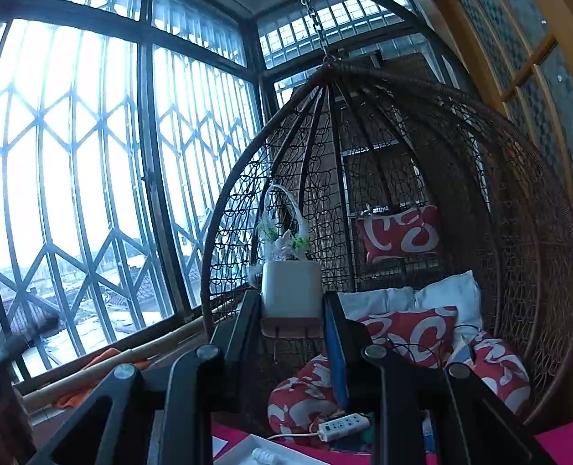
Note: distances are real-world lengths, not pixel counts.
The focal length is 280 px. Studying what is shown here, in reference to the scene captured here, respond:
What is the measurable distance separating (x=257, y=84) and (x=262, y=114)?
25.6cm

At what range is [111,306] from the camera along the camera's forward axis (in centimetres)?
82.3

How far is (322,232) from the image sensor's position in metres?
1.10

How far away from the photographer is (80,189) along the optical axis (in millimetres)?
762

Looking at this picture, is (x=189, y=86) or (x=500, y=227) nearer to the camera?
(x=500, y=227)

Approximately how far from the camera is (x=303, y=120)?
2.254ft

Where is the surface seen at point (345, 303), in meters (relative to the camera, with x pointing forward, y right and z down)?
(1.041, 0.224, 0.272)

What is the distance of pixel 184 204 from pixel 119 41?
0.83 m

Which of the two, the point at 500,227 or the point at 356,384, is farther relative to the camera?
the point at 500,227

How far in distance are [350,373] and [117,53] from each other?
52.82 inches

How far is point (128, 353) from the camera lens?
0.68 meters

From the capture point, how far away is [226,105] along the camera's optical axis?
1478 millimetres

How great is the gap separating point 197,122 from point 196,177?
28.9cm

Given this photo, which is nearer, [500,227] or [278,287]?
[278,287]

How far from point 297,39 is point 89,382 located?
218.8 centimetres

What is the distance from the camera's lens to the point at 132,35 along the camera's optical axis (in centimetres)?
84.3

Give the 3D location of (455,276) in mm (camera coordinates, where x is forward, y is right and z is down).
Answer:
(864, 601, 160)

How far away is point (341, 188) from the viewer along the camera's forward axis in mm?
970

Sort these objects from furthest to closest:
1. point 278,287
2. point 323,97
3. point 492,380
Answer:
point 323,97, point 492,380, point 278,287

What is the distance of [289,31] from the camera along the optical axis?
1666 millimetres

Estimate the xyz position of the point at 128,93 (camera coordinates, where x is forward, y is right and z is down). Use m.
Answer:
(0.918, -0.654, -0.566)

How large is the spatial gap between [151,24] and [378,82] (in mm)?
1079

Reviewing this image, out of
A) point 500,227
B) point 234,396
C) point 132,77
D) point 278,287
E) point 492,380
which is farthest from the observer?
point 132,77
